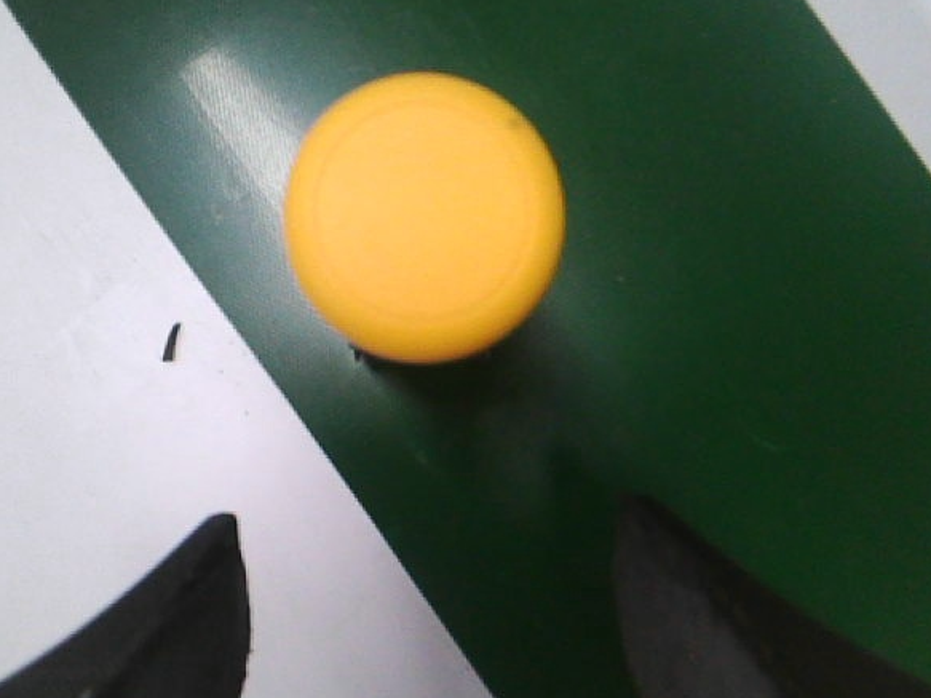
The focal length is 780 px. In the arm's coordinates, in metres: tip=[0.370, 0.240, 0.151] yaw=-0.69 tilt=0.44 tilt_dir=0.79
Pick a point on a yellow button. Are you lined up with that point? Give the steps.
Yellow button: at (425, 194)
Spot straight below the gripper: (428, 516)
Offset right in the image ≈ -0.003 m
Offset up in the image ≈ 0.046 m
Image right, in the arm's axes = (cos(yaw), sin(yaw)) = (cos(-0.69), sin(-0.69)) = (0.771, -0.637)
Image up, in the arm's axes = (-sin(yaw), cos(yaw)) = (0.637, 0.771)
Move = offset right × image right + offset up × image up = -0.003 × (0.771, -0.637) + 0.046 × (0.637, 0.771) = (0.027, 0.037) m
Target = tip + move = (0.370, 0.240) + (0.027, 0.037) = (0.397, 0.277) m
Distance to move = √(0.027² + 0.037²) = 0.046 m
Lined up (within 0.02 m)? 0.046 ≥ 0.02, so no
